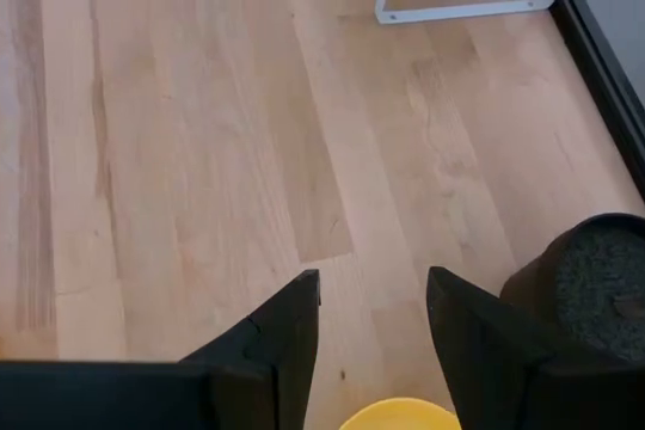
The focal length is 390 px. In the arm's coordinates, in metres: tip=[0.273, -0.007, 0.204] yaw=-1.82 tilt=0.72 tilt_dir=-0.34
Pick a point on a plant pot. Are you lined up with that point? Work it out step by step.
Plant pot: at (618, 281)
Where the gripper would land, going straight down: (324, 332)
Gap right in the image ≈ 0.192 m
Gap up in the image ≈ 0.030 m
Image right, in the arm's axes = (cos(yaw), sin(yaw)) = (cos(-1.82), sin(-1.82)) = (-0.247, -0.969)
Image up, in the arm's axes = (-sin(yaw), cos(yaw)) = (0.969, -0.247)
Move = gap right × image right + gap up × image up = 0.192 × (-0.247, -0.969) + 0.030 × (0.969, -0.247) = (-0.018, -0.193) m
Goal = tip + move = (0.273, -0.007) + (-0.018, -0.193) = (0.255, -0.200) m
Distance to move = √((-0.018)² + (-0.193)²) = 0.194 m
Lined up (within 0.02 m)? 0.194 ≥ 0.02, so no
